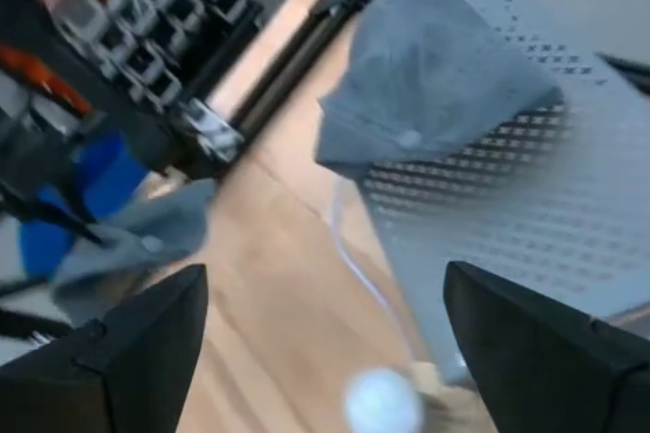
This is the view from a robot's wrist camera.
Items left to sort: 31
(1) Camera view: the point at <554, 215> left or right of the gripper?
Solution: right
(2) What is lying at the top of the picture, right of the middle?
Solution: A grey-blue cloth item, possibly a cap
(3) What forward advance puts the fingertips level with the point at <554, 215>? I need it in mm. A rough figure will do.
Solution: ~195 mm
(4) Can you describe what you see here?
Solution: A blurry, tilted view past two dark gripper fingers shows a light wooden surface with a grey perforated panel, grey-blue fabric, a white round object, a thin pale cord and some dark clutter on the left.
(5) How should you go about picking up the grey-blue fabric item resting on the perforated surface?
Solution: Pinch a fold gently and lift
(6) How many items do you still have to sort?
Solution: 31 items
